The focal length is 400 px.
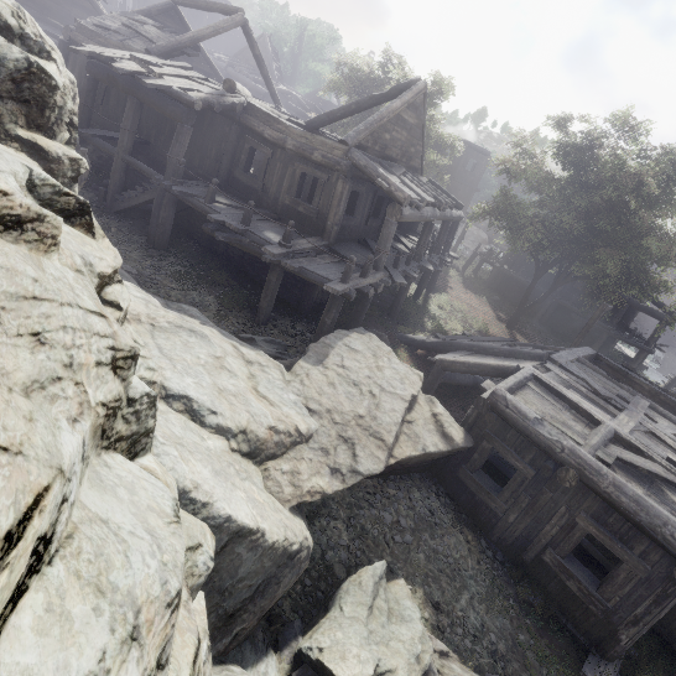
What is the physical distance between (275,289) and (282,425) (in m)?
6.33

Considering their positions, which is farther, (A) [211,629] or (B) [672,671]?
(B) [672,671]

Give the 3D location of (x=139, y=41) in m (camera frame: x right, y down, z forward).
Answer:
(-7.98, -11.97, 15.96)

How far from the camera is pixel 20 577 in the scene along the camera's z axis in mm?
1389

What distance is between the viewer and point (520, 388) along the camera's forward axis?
10.0 meters

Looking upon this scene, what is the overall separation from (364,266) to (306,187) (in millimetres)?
10733

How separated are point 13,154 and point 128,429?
2837 mm

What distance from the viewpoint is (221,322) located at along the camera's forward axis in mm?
11844

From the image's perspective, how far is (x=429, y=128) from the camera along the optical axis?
28.4 m

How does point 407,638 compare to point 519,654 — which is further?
point 519,654

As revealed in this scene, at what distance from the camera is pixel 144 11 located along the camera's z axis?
18352mm

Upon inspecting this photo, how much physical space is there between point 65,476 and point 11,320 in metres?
0.91

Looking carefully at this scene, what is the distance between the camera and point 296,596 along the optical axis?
6.40 metres

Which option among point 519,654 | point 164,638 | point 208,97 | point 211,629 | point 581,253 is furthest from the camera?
point 581,253

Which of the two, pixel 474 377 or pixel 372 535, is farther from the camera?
pixel 474 377

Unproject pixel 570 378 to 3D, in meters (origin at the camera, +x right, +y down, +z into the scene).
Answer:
(6.97, 1.19, 11.59)

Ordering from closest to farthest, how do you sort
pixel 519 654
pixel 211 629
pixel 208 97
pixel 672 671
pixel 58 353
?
1. pixel 58 353
2. pixel 211 629
3. pixel 519 654
4. pixel 672 671
5. pixel 208 97

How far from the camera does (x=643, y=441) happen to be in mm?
9558

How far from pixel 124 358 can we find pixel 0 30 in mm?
5446

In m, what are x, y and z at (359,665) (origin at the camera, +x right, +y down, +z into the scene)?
(0.28, 4.00, 4.99)

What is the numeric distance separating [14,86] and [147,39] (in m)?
14.7

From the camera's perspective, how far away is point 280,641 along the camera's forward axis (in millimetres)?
5715

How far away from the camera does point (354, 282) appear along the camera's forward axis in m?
11.2
